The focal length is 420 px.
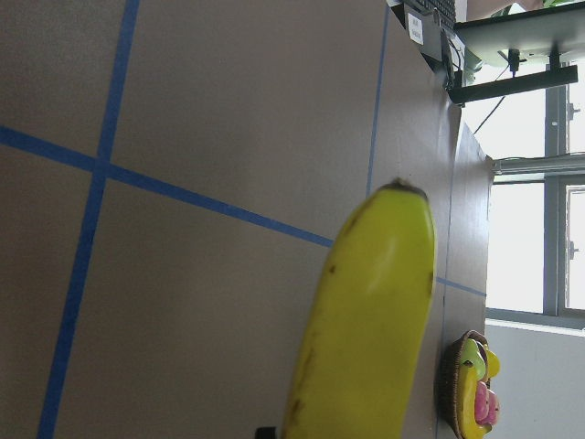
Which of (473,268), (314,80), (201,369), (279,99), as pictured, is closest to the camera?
(201,369)

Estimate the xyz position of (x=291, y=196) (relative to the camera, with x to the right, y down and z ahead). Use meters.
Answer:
(-0.002, -0.027, 0.460)

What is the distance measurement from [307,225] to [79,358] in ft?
0.903

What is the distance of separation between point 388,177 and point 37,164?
51.6 cm

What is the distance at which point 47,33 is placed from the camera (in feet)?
0.847

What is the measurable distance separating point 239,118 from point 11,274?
226mm

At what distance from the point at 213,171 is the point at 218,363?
16.8cm

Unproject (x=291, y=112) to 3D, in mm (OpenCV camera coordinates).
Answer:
(-2, -118, 459)

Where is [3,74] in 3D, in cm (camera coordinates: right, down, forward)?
(-16.4, -8.3, 23.9)

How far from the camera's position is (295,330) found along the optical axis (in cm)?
46.7

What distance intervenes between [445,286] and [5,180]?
2.776ft

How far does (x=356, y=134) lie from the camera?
1.908ft

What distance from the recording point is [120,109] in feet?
0.976

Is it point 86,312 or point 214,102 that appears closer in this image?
point 86,312

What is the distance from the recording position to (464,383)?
0.819 m

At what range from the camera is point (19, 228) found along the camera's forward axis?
24.6 cm

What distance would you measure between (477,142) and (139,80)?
101.5 cm

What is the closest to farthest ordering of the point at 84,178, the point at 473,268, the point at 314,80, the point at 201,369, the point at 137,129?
the point at 84,178 → the point at 137,129 → the point at 201,369 → the point at 314,80 → the point at 473,268

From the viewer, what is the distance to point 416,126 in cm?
76.4

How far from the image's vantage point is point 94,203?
0.282 m

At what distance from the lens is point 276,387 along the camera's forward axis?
44.0 cm

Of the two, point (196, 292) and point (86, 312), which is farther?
point (196, 292)

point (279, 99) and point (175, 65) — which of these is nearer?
point (175, 65)
